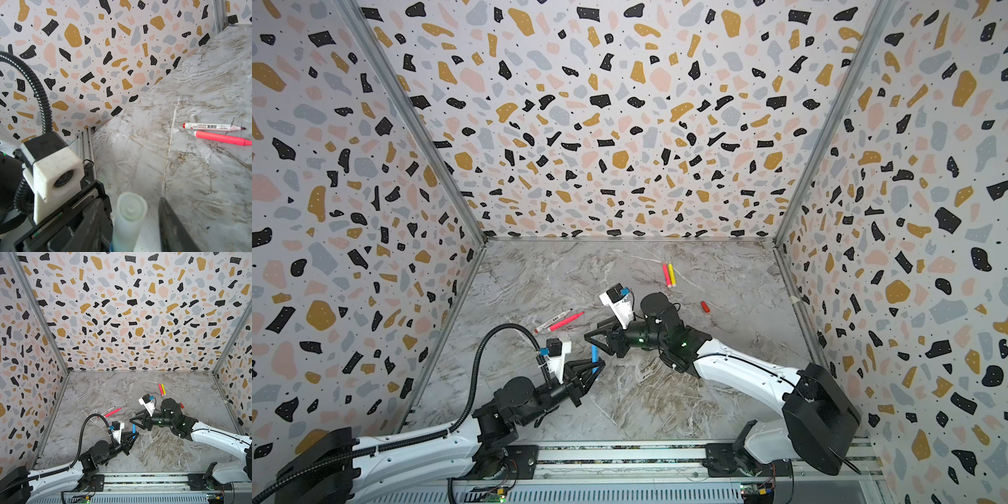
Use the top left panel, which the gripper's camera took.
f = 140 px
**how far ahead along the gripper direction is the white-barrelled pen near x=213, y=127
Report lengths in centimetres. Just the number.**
22.6

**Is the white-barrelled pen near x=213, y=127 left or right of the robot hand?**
right

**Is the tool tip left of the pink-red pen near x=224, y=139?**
yes

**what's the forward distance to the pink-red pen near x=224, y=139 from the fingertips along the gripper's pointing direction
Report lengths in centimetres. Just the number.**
19.2

